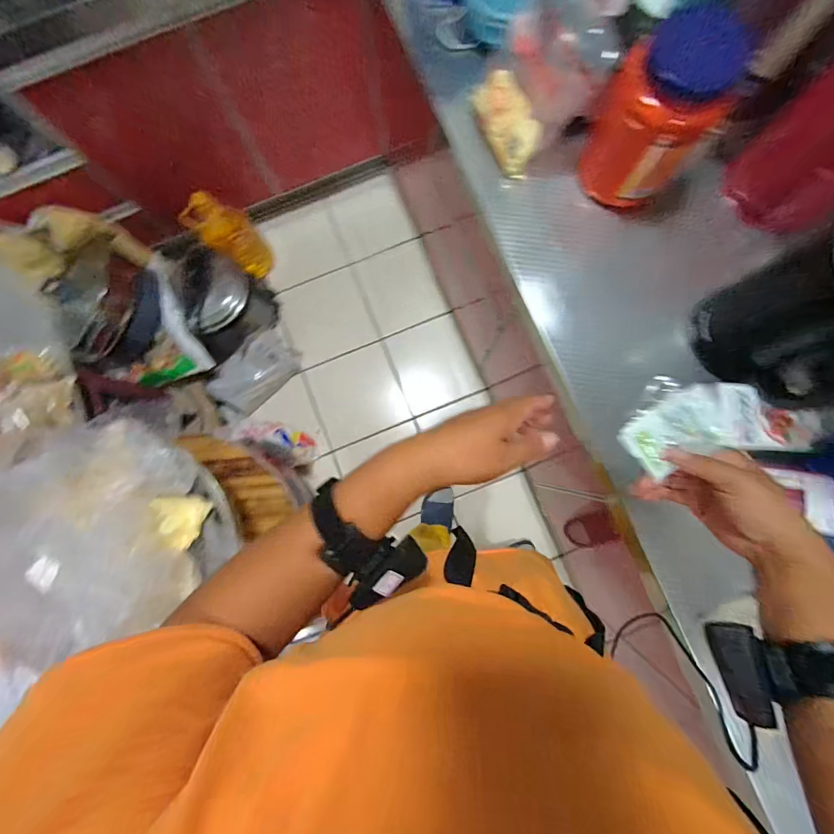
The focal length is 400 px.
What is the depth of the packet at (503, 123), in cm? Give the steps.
Opposite edges: (479, 82), (526, 171)
Real span ≈ 15.3 cm
Span in the image = √((526 − 479)² + (171 − 82)²) = 101 px
Depth = focal length × real span / span in the image = 400 × 15.3 / 101 = 60.6 cm
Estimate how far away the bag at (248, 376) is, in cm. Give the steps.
Opposite edges: (217, 404), (291, 340)
Real span ≈ 30.9 cm
Span in the image = √((291 − 217)² + (404 − 340)²) = 98 px
Depth = focal length × real span / span in the image = 400 × 30.9 / 98 = 126.1 cm
